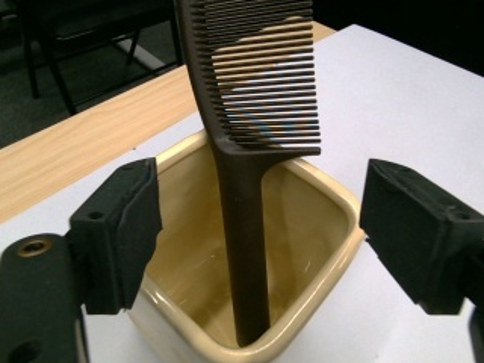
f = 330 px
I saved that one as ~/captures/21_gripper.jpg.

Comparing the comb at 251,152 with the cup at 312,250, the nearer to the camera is the comb.
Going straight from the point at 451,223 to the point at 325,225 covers 2.9 inches.
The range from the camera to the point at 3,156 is 11.4 inches.
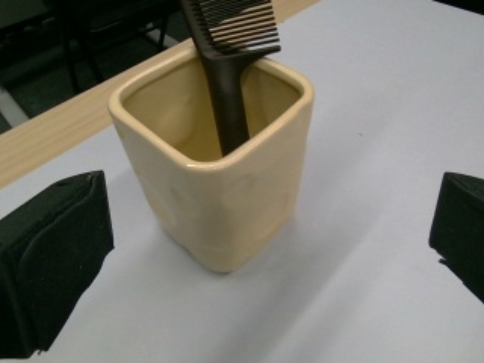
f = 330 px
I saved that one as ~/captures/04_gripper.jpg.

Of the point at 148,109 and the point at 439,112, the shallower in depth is the point at 148,109.
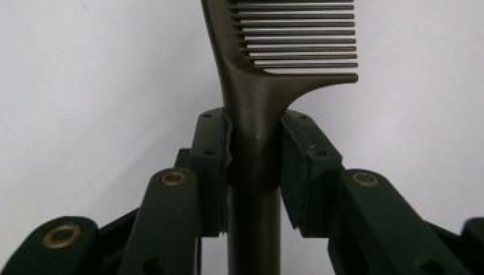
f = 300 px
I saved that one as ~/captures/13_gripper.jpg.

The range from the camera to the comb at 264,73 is 3.9 inches.
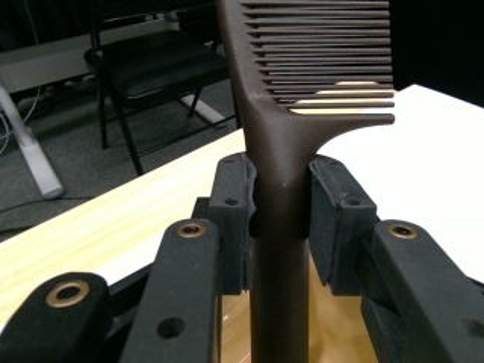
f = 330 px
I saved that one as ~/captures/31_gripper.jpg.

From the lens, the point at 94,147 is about 55.5 inches away.
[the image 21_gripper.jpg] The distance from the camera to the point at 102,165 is 11.7 inches.
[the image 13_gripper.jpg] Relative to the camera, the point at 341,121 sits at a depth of 6.4 inches.
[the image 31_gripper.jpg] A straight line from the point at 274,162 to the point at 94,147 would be 57.5 inches long.
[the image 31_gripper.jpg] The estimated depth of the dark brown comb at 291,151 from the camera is 3.9 inches.
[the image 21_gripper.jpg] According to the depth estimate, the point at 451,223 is 2.7 inches from the camera.
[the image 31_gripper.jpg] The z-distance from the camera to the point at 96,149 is 55.2 inches.
